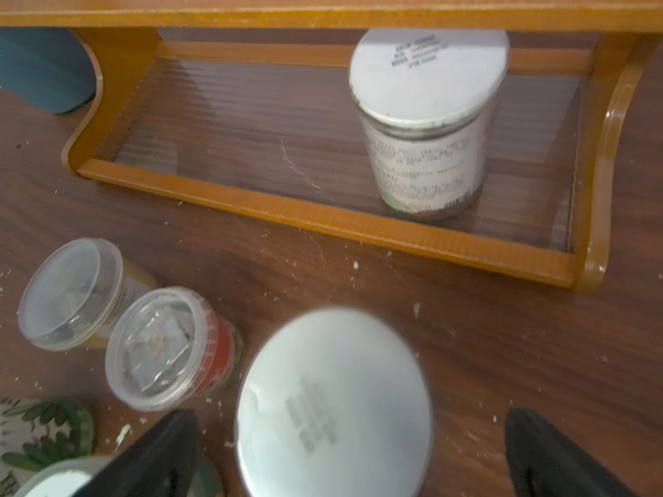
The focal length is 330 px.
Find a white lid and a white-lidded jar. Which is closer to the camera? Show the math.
White lid: at (333, 419), depth ≈ 14.0 cm
White-lidded jar: at (87, 284), depth ≈ 25.0 cm
Depths: 14.0 < 25.0
Closer: white lid
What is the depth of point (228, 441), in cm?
24.3
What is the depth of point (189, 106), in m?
0.41
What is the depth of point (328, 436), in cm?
13.8
